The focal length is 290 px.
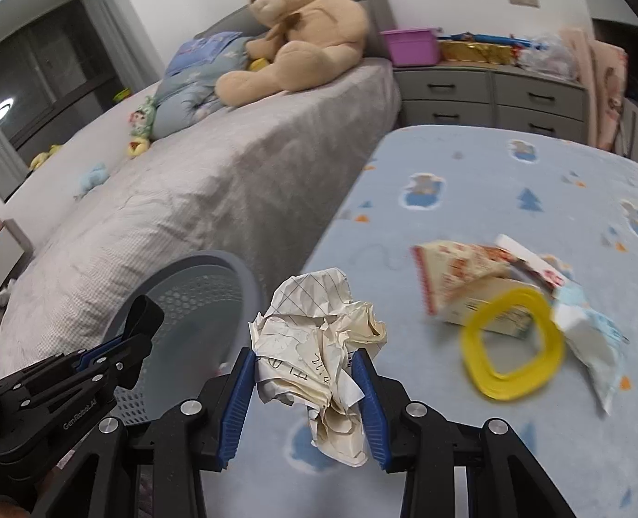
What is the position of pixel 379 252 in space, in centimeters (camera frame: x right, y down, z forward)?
(6.5, -0.7, 29.9)

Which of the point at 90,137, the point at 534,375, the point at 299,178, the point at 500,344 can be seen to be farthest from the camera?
the point at 90,137

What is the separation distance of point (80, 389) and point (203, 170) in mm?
512

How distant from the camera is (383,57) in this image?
113.2cm

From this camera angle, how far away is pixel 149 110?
1275 millimetres

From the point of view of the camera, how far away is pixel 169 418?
6.2cm

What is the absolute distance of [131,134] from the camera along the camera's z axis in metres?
1.371

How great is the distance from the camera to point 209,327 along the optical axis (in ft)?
1.438

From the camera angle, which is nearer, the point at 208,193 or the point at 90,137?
the point at 208,193

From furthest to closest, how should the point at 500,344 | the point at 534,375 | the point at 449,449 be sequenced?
the point at 500,344, the point at 534,375, the point at 449,449

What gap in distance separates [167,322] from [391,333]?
349mm

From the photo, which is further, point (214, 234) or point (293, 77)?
point (293, 77)

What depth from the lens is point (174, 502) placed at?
3.5cm

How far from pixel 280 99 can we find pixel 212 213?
557 mm

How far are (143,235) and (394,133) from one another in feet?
1.681

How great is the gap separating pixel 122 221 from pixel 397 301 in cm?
54.7

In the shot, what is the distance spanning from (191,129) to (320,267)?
3.819ft

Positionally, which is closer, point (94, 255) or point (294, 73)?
point (94, 255)

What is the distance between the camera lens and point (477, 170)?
0.357 m

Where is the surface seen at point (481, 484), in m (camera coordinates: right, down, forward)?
(0.043, 0.056, 0.046)

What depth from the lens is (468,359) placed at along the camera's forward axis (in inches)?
6.70

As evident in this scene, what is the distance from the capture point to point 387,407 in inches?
2.89

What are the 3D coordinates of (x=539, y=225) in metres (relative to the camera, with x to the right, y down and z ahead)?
(0.256, -0.045, 0.255)
